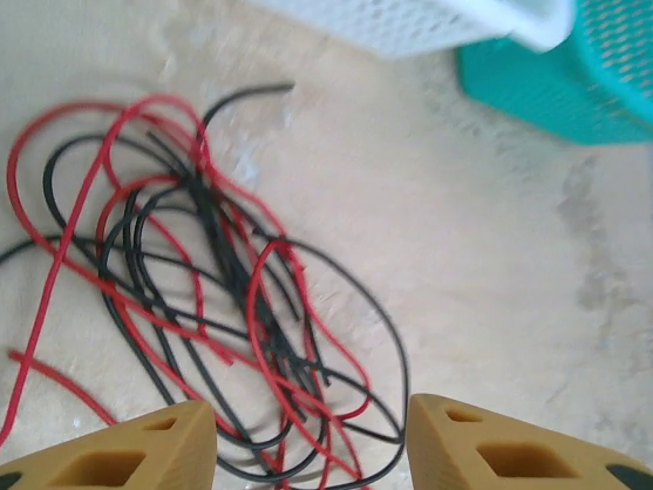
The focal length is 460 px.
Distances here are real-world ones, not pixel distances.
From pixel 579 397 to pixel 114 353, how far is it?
404mm

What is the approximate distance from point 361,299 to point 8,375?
0.599 feet

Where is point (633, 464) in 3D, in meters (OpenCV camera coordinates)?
(0.043, 0.031, 0.065)

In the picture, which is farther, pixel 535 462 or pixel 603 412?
pixel 603 412

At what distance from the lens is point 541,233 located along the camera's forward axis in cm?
41.7

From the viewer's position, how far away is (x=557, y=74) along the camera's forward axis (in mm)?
294

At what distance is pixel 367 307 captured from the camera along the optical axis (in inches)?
11.06

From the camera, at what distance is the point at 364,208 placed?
29.0 cm

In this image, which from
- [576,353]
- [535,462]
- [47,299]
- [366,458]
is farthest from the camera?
[576,353]

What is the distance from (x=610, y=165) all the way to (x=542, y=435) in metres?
0.55

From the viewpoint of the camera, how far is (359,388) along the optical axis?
0.825 ft

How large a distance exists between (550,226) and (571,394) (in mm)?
151

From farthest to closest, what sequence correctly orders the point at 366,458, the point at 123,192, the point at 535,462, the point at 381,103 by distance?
the point at 381,103 → the point at 366,458 → the point at 123,192 → the point at 535,462

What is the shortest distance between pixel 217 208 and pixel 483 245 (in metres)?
0.23

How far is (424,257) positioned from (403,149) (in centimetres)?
7.6

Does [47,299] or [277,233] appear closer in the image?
[47,299]

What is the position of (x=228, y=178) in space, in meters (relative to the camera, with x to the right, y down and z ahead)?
(-0.051, -0.034, 0.234)

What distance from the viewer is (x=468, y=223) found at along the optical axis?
353 millimetres

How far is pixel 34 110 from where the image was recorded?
0.604 ft

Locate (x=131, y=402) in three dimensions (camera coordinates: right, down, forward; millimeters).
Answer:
(-84, 68, 192)

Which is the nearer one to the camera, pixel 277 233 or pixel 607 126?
pixel 277 233

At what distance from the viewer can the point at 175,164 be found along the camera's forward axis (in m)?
0.22

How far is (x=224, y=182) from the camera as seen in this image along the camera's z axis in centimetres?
23.0
